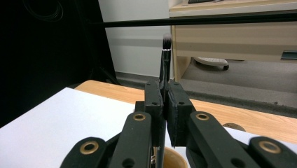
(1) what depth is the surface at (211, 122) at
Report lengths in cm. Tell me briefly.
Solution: The estimated depth of the surface at (211, 122) from the camera is 6.7 cm.
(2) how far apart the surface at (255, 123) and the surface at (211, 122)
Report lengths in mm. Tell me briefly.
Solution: The distance of the surface at (255, 123) from the surface at (211, 122) is about 355 mm.
